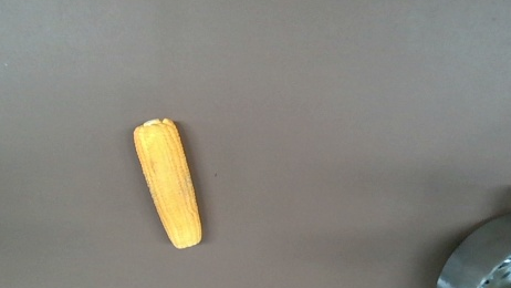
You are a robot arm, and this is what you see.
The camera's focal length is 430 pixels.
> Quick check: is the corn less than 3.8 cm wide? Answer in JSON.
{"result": false}
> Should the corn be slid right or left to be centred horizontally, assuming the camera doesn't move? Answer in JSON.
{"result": "right"}
